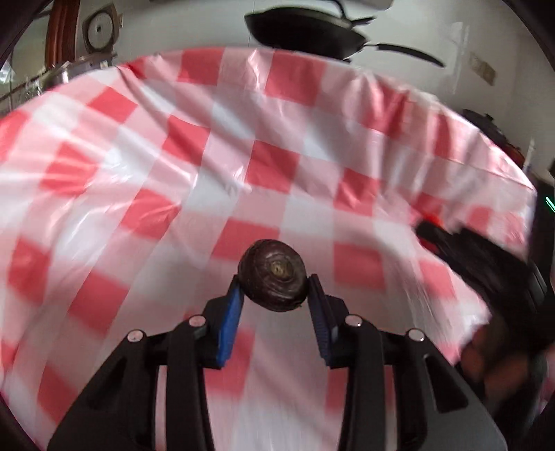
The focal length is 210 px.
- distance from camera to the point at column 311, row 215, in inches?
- 9.6 in
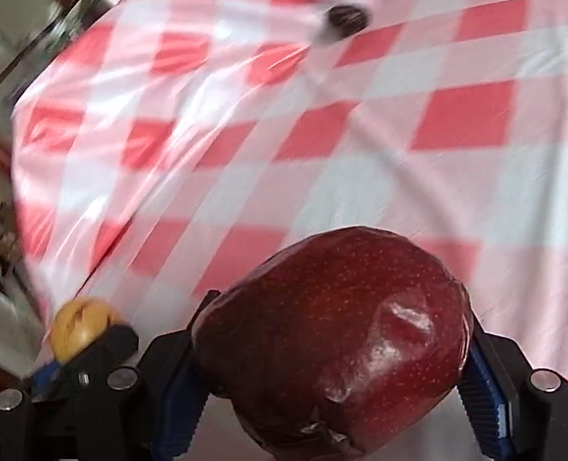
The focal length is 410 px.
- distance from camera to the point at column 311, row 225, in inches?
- 9.0 in
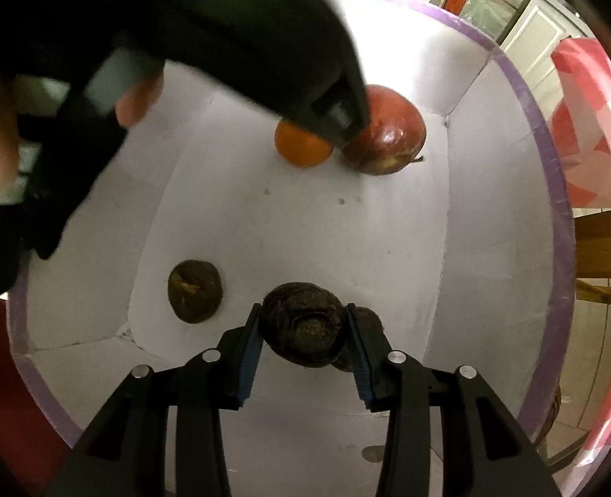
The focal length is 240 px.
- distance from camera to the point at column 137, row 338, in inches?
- 6.0 in
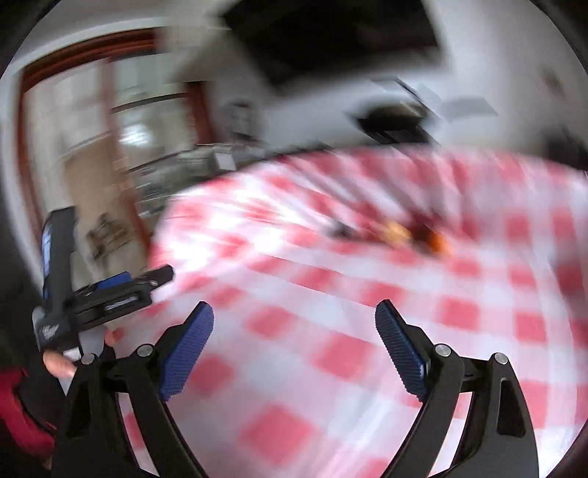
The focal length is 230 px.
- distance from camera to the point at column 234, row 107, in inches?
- 46.1 in
